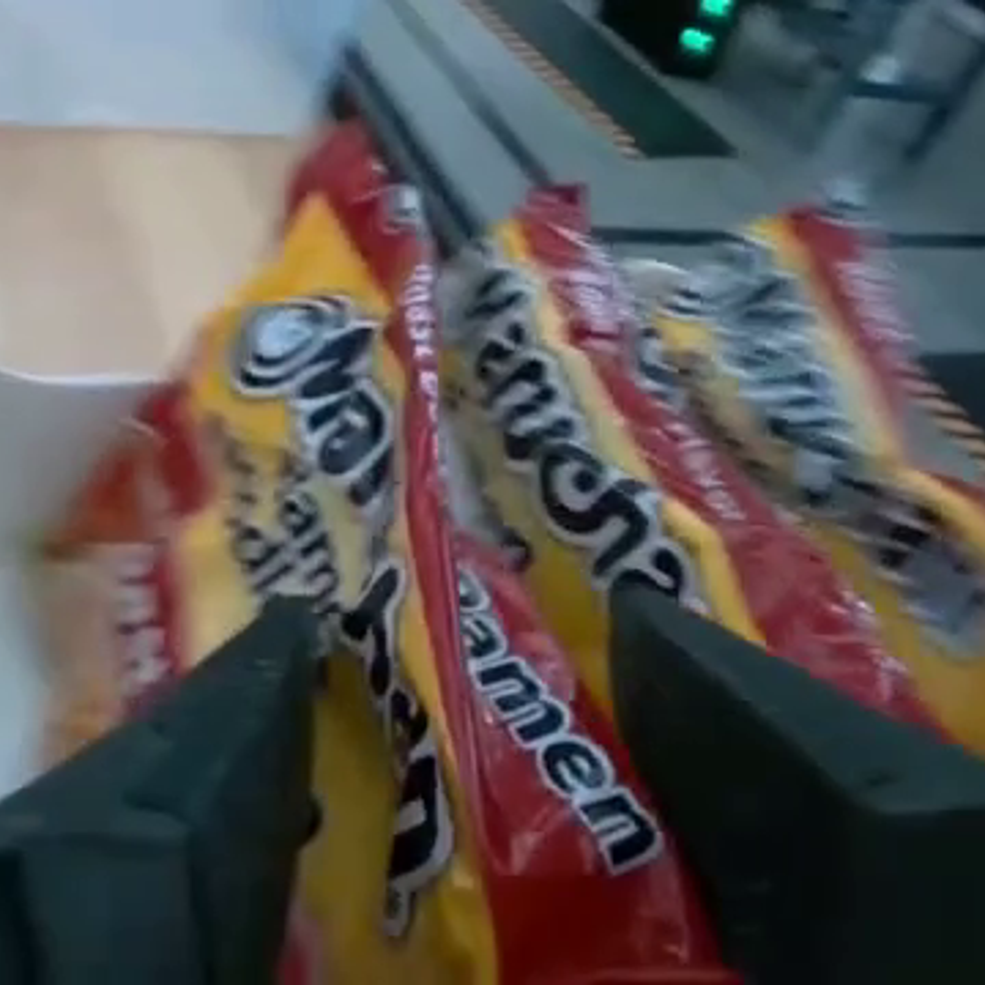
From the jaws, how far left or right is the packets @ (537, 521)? Right by 1.2 centimetres.
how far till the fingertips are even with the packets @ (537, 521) 1.4 centimetres.
